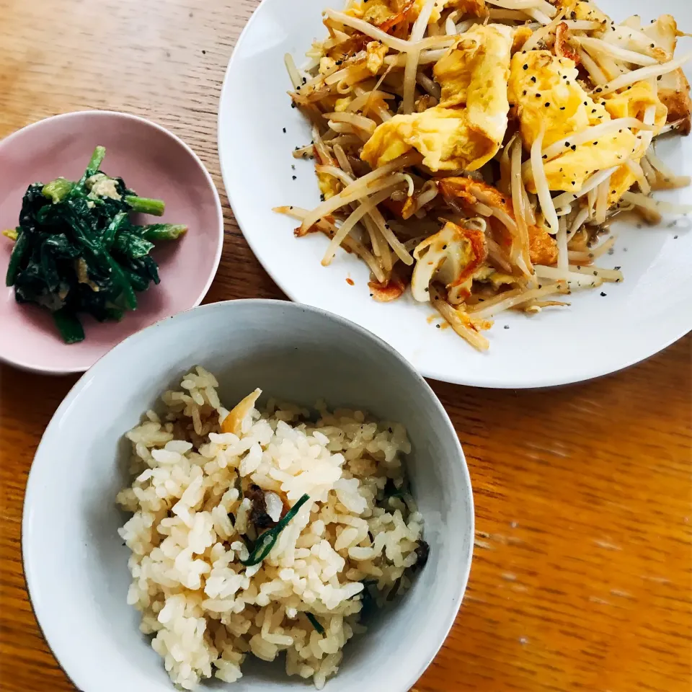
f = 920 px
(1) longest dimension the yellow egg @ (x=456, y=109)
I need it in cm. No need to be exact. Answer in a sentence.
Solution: The real-world length of the yellow egg @ (x=456, y=109) comes to approximately 7 centimeters.
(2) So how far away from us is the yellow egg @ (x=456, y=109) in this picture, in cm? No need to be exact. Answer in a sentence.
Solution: The yellow egg @ (x=456, y=109) lies at roughly 33 centimeters from the camera.
